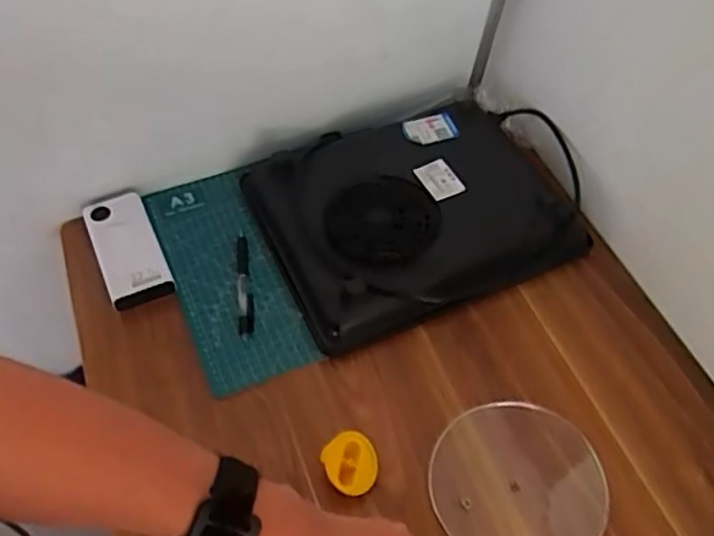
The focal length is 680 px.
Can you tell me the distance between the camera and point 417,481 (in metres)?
0.636

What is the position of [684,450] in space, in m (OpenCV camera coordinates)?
(0.319, 0.178, 0.655)

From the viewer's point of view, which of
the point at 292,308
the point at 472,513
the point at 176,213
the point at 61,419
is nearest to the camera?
the point at 61,419

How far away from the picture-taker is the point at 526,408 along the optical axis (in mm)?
670

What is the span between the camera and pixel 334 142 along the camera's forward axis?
85.2 cm

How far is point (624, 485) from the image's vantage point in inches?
24.91

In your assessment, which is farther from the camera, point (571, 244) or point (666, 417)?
point (571, 244)

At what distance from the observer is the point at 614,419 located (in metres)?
0.666

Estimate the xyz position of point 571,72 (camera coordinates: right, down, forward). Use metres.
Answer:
(0.267, -0.243, 0.840)

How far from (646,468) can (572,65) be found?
48.3 centimetres

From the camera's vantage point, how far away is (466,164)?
822mm

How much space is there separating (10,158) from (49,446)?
492 millimetres

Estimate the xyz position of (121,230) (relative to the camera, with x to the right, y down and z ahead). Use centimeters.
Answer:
(-27.3, -4.3, 79.9)

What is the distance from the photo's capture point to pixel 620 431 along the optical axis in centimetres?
66.0

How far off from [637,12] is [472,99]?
232 millimetres

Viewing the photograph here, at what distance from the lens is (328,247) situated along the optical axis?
764 mm

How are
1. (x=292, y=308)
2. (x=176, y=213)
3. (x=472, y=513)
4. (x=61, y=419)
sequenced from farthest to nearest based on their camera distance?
(x=176, y=213) > (x=292, y=308) > (x=472, y=513) > (x=61, y=419)

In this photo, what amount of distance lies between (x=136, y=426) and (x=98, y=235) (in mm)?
481

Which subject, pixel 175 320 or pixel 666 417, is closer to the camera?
pixel 666 417

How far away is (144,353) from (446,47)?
524 mm

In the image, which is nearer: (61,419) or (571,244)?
(61,419)

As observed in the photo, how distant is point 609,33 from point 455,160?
0.770 feet

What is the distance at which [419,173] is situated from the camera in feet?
2.646
